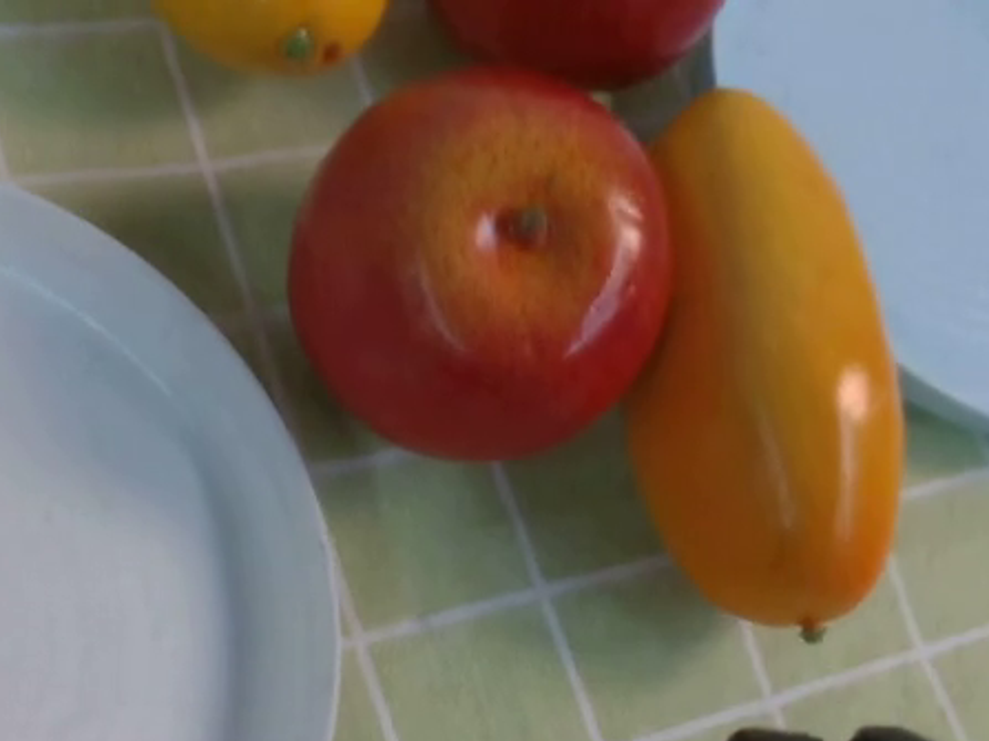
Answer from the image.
what is distance of the apple located at x=483, y=253 to the camera
Report lengths in centimetres. Number only.
Answer:
25.1
What width must the gripper clear to close on the apple located at x=483, y=253? Report lengths in centimetres. Number only.
Answer:
7.6
